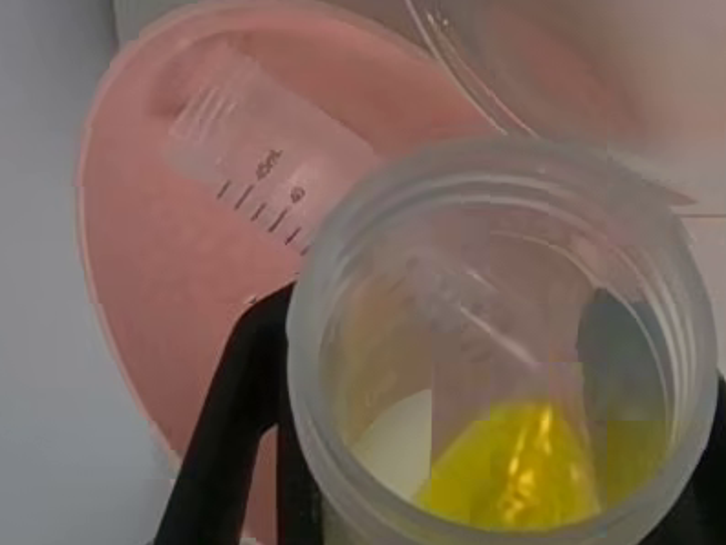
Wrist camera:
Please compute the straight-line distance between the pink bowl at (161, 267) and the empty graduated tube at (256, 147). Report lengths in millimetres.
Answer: 58 mm
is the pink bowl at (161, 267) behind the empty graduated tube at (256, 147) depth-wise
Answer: yes
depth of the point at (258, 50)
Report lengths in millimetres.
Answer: 241 mm
